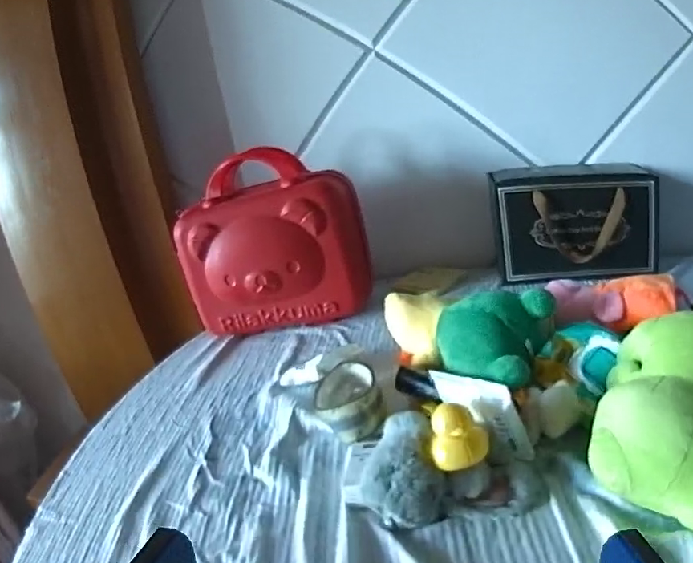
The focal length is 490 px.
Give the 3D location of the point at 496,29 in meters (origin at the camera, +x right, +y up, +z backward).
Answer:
(0.245, 0.461, -0.771)

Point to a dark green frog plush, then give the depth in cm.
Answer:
(488, 334), 50.0 cm

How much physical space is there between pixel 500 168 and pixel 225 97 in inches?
21.18

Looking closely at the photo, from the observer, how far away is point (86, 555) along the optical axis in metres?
0.419

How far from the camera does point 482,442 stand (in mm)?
362

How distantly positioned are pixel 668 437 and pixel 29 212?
3.712ft

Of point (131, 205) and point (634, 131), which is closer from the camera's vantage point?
point (634, 131)

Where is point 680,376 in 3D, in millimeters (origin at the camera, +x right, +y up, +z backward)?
(265, -64, -324)

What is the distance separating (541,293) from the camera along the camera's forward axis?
0.510m

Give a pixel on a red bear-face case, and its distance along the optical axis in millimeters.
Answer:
[267, 249], 744 millimeters

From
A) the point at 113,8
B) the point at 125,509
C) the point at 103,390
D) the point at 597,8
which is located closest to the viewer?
the point at 125,509

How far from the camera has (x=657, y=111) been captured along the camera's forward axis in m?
0.748

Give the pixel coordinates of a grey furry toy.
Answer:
(408, 483)

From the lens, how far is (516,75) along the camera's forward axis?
0.794 metres

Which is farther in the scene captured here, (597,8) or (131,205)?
(131,205)

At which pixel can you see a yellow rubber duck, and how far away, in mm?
(457,439), 356 mm

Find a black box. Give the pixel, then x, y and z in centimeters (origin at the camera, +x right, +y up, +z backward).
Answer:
(577,225), at (36.6, 10.3, -73.9)

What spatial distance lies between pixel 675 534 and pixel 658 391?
4.60 inches

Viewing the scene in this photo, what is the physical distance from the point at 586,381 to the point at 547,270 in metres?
0.345

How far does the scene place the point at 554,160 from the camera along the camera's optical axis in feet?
2.734

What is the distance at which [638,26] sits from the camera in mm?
700

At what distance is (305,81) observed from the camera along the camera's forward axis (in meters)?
0.876

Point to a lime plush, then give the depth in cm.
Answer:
(673, 434), 28.0 cm
